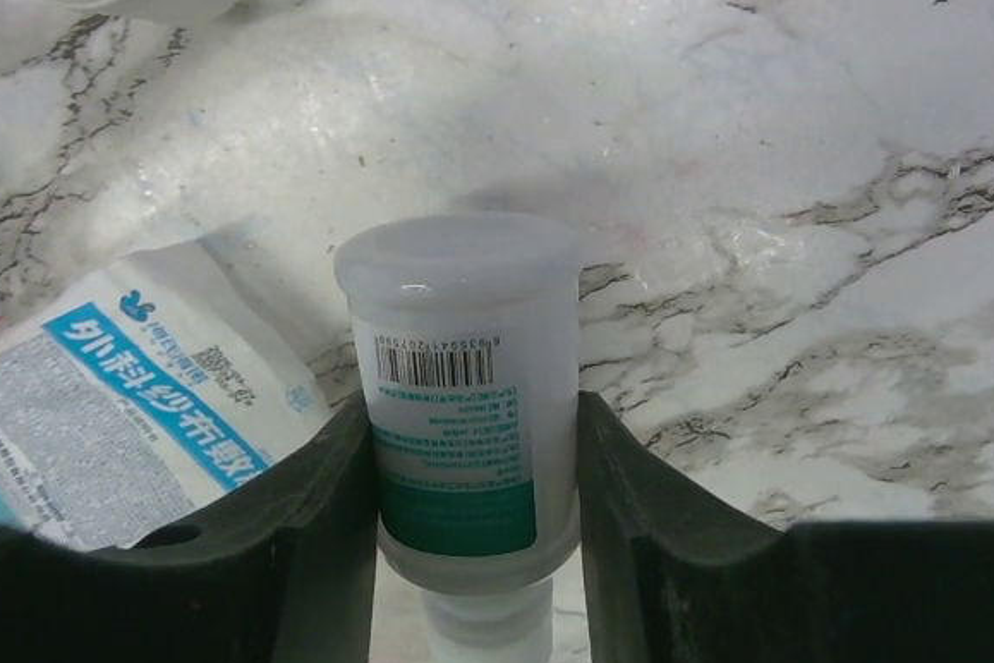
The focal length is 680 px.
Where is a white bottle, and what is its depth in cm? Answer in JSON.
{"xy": [466, 298], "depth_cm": 10.5}
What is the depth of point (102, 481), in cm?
18.0
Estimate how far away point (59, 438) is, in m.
0.18
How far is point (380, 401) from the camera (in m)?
0.12
